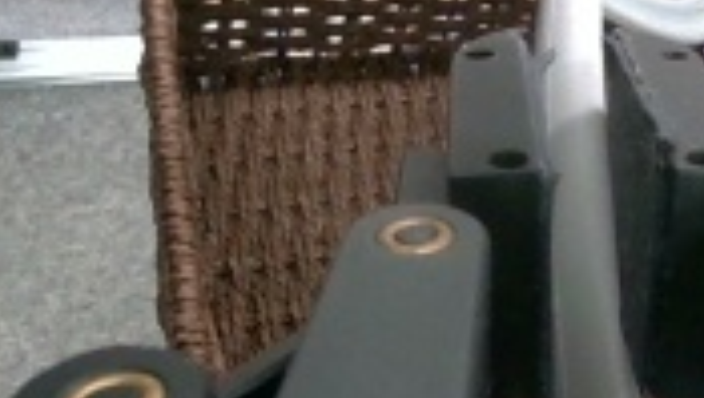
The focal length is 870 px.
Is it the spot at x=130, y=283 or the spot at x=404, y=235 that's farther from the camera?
the spot at x=130, y=283
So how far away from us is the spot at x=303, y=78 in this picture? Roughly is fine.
390 millimeters
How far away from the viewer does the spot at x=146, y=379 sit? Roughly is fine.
70 millimeters
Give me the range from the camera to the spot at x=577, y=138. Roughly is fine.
103 millimeters
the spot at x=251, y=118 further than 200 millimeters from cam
yes
